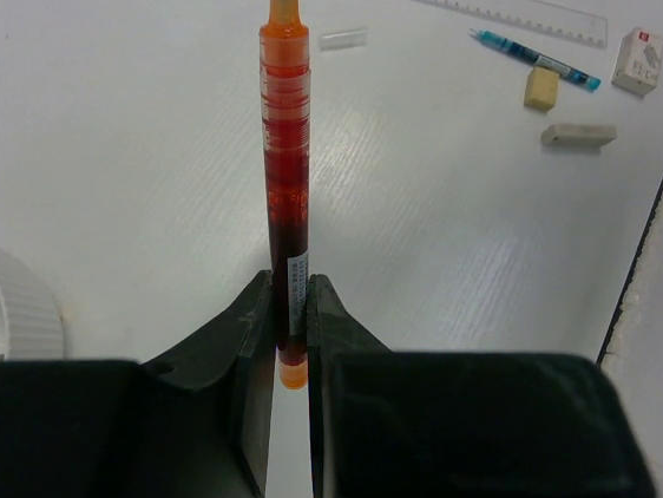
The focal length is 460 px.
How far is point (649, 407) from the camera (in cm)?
33.1
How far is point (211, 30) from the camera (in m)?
0.37
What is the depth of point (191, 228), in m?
0.33
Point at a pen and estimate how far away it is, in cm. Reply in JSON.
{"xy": [484, 37], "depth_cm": 39.9}
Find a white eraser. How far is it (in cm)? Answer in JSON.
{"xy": [559, 135], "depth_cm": 36.8}
